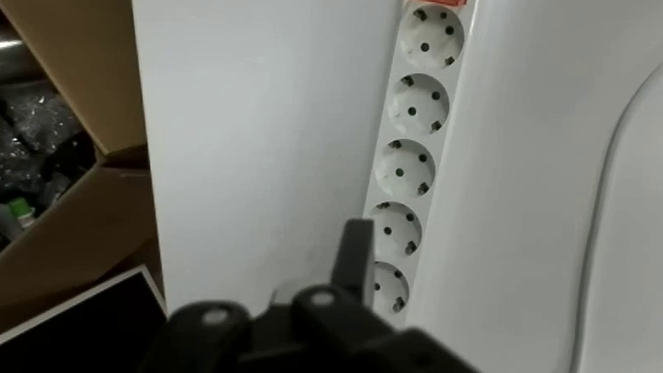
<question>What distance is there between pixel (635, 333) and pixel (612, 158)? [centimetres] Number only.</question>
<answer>12</answer>
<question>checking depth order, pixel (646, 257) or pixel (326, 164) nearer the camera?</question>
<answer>pixel (646, 257)</answer>
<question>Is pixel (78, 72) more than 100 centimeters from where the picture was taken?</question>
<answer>No.</answer>
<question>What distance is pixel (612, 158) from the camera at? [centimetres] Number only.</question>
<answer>38</answer>
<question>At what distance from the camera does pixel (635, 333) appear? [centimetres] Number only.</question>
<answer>40</answer>
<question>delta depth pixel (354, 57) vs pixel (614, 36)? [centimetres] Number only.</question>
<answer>6</answer>
